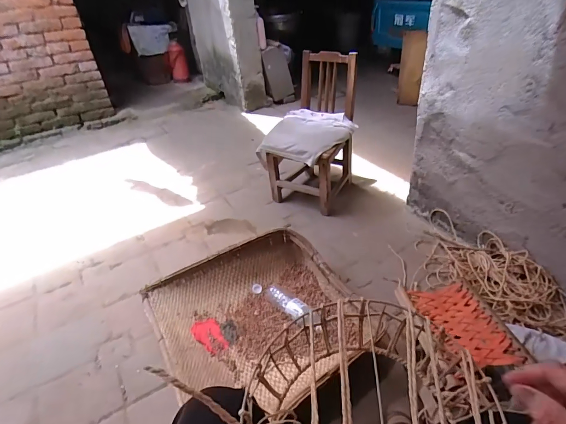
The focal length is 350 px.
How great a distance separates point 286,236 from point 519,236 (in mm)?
815

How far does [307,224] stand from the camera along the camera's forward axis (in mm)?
1586

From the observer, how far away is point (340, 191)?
1.761 metres

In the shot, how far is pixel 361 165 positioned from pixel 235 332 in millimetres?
1270

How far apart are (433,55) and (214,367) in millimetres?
1239

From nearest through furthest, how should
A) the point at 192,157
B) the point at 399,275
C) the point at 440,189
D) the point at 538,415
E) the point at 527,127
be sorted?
the point at 538,415
the point at 527,127
the point at 399,275
the point at 440,189
the point at 192,157

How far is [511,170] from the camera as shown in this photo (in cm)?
111.4

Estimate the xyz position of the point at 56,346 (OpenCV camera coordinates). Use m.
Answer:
(-0.719, 0.429, 1.175)

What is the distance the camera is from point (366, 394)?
0.885m

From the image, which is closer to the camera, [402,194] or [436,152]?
[436,152]

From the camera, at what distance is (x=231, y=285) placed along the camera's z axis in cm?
124.5

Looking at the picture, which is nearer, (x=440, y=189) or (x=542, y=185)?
(x=542, y=185)

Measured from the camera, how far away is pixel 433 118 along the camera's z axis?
1.306 meters

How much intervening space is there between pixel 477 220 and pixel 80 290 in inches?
60.51

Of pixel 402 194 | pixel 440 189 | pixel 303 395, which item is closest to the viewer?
pixel 303 395

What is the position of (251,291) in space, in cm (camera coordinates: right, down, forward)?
(-10.8, 27.7, 124.0)

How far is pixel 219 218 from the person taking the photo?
1752 millimetres

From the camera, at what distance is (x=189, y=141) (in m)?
2.545

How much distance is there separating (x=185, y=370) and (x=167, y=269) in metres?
0.556

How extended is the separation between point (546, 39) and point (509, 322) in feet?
2.720

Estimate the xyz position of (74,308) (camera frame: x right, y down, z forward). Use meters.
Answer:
(-0.738, 0.343, 1.307)

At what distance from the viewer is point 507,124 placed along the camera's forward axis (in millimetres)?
1066

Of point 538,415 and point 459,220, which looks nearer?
point 538,415
